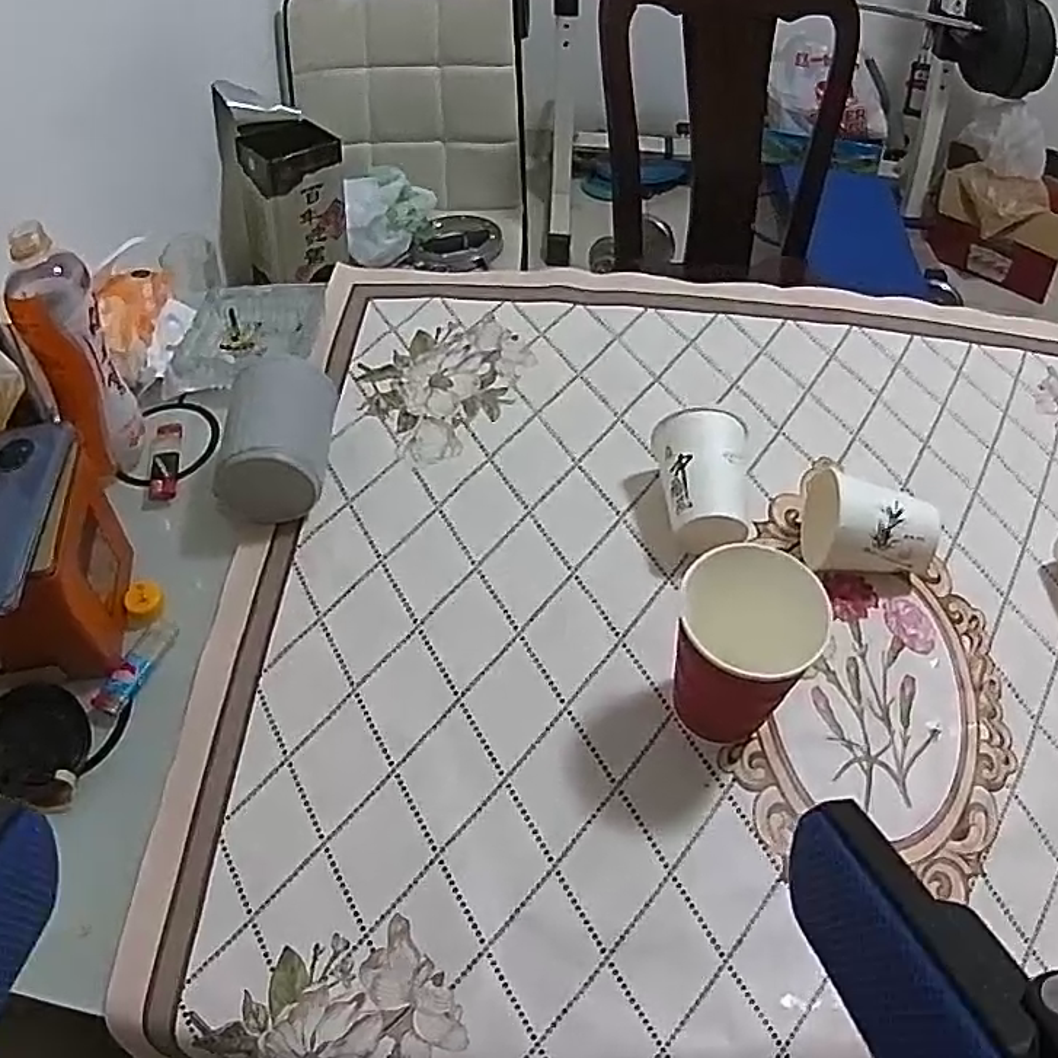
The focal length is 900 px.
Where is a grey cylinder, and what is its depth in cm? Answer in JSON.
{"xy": [272, 460], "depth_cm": 63.0}
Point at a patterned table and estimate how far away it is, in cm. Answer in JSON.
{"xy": [453, 721], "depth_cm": 56.6}
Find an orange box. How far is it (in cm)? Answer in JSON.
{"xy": [63, 575], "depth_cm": 53.2}
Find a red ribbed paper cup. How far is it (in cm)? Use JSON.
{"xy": [745, 654], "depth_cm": 46.7}
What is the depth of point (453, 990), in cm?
45.6
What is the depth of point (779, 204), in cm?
186.4
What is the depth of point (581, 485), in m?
0.682
